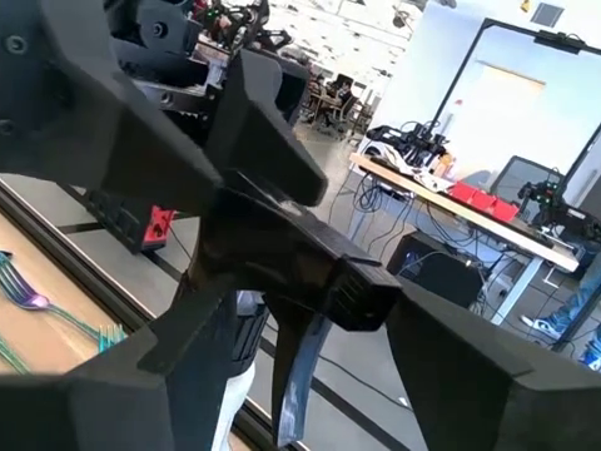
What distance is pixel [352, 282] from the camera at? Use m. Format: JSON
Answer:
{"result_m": 0.10}
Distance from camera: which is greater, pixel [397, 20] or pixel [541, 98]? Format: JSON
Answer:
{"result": "pixel [397, 20]"}
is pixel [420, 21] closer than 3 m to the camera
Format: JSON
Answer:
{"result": false}
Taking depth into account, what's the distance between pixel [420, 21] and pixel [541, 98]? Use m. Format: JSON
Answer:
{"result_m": 2.43}
